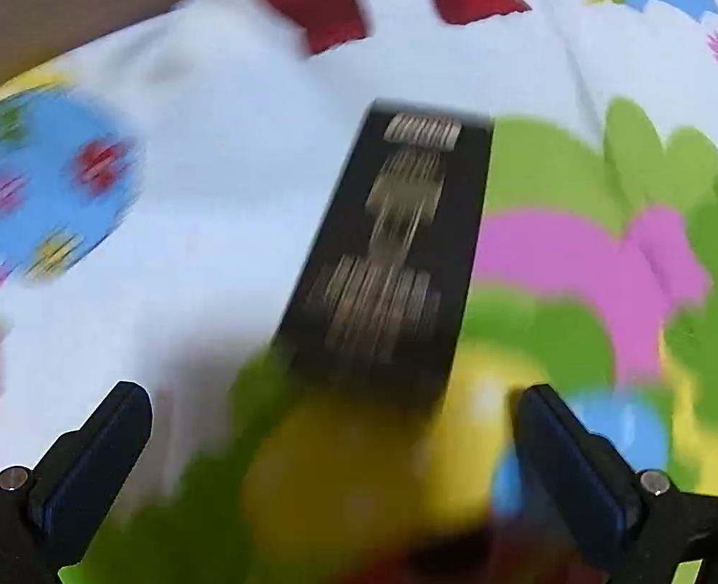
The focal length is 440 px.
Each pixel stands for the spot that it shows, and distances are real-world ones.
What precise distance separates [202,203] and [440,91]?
0.316 feet

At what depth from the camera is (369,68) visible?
0.469 ft

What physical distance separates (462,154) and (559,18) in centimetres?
9.7

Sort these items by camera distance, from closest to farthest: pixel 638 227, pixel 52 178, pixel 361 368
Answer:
pixel 361 368 < pixel 638 227 < pixel 52 178

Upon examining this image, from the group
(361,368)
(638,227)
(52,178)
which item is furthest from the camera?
(52,178)

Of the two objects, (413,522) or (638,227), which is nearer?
(413,522)

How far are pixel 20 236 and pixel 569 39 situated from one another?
0.251m

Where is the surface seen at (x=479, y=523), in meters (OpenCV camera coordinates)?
(0.031, 0.059, 0.098)

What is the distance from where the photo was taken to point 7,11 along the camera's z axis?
10.5cm

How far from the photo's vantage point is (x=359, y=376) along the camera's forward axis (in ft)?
0.299

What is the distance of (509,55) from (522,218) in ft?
0.209

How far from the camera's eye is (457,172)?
0.107 meters

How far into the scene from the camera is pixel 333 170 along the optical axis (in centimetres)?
15.4

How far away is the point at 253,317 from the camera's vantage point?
0.440 feet

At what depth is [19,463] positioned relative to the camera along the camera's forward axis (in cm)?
11.5

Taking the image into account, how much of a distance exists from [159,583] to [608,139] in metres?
0.211

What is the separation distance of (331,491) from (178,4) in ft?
0.584

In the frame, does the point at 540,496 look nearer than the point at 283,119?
Yes

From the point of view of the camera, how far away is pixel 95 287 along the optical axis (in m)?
0.145

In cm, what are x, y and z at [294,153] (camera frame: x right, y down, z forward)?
(-2.3, -4.9, 15.2)

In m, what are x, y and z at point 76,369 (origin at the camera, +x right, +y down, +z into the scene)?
(-0.098, 0.029, 0.131)

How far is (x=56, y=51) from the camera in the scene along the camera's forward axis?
0.442ft

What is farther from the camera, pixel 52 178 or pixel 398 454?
pixel 52 178
